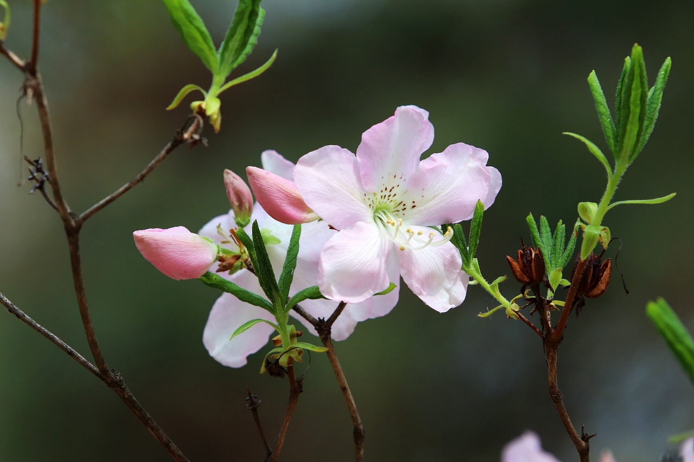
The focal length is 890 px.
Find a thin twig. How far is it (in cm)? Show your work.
Pixel: (150, 166)
Opposite edges: (81, 220), (202, 120)
Span in the image = sqrt((202 - 81)^2 + (220 - 120)^2) = 157 px
Actual span ≈ 3.6 cm
Depth = focal length * actual span / span in the image = 890 * 3.6 / 157 = 20.4 cm
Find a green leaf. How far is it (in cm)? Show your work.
Pixel: (633, 106)
Opposite edges: (627, 164), (640, 46)
Span in the image = sqrt((640 - 627)^2 + (164 - 46)^2) = 119 px
Actual span ≈ 2.6 cm
Depth = focal length * actual span / span in the image = 890 * 2.6 / 119 = 19.4 cm
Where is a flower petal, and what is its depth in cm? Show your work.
Pixel: (232, 321)
Opposite edges: (225, 365), (250, 272)
Span in the image = sqrt((250 - 225)^2 + (365 - 272)^2) = 96 px
Actual span ≈ 2.6 cm
Depth = focal length * actual span / span in the image = 890 * 2.6 / 96 = 24.1 cm
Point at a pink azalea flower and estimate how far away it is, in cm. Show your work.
Pixel: (302, 280)
Opposite edges: (227, 363), (319, 222)
Span in the image = sqrt((319 - 227)^2 + (363 - 222)^2) = 168 px
Actual span ≈ 4.7 cm
Depth = focal length * actual span / span in the image = 890 * 4.7 / 168 = 24.9 cm
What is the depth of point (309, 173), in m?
0.213
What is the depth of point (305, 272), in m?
0.245
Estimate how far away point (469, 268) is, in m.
0.221
